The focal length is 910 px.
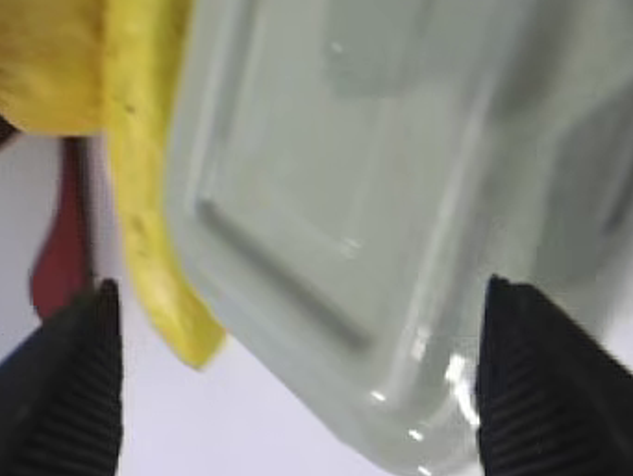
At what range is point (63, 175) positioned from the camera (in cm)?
33.3

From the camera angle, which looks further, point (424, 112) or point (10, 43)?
point (10, 43)

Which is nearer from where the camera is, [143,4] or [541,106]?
[541,106]

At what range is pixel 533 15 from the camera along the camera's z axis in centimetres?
12.5

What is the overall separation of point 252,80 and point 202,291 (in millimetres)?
51

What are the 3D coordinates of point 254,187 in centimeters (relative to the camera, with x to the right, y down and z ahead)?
(-1.2, -1.0, 17.7)

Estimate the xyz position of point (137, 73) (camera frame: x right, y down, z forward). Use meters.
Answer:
(-0.049, -0.045, 0.243)

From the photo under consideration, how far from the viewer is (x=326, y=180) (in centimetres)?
16.2

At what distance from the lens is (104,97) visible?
0.836ft

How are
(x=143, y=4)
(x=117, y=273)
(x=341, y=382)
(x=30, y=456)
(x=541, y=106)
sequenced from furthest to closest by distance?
1. (x=117, y=273)
2. (x=143, y=4)
3. (x=341, y=382)
4. (x=541, y=106)
5. (x=30, y=456)

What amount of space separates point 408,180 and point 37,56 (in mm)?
151

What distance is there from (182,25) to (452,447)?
13.7cm

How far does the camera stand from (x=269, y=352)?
0.18 meters

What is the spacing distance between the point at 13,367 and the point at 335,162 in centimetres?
7.8

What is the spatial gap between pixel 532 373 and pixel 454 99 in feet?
0.17

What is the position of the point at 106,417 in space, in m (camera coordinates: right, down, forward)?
(-0.026, 0.022, 0.113)

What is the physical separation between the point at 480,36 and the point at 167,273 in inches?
5.85

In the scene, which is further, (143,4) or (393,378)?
(143,4)

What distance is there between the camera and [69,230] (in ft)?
1.11

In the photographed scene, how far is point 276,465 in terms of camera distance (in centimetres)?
28.7

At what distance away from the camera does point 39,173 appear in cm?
32.5

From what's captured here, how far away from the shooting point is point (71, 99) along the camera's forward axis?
0.866 ft

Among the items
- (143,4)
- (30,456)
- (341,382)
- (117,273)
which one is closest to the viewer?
(30,456)
